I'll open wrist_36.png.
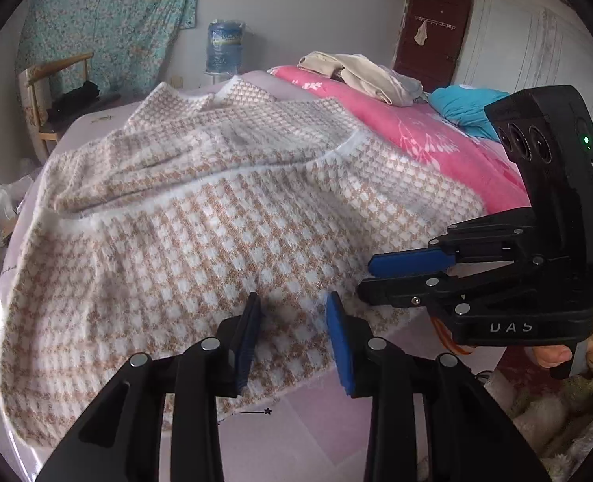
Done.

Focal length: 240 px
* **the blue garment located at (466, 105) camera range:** 552 mm.
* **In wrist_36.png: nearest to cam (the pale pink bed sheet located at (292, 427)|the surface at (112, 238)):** The pale pink bed sheet located at (292, 427).
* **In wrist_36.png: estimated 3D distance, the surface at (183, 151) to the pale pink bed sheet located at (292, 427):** 250 mm.
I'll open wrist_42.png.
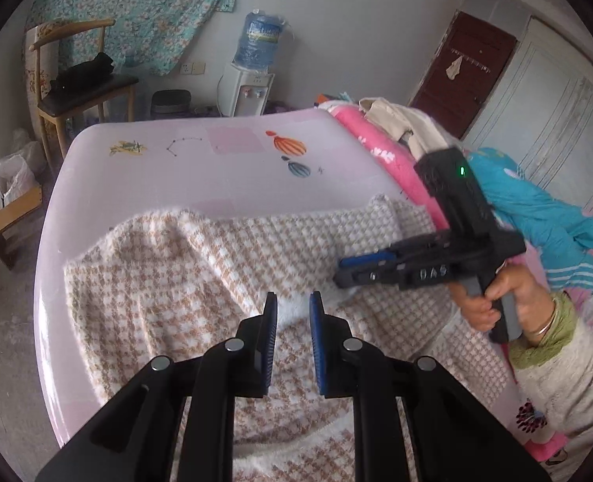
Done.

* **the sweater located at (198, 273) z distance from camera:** 190 mm.
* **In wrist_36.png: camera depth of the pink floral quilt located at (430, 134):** 373 mm.
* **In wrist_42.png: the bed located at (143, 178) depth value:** 271 mm.
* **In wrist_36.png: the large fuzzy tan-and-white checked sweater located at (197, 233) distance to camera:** 148 mm.
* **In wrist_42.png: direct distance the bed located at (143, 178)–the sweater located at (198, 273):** 185 mm.
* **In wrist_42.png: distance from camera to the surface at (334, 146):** 467 mm.
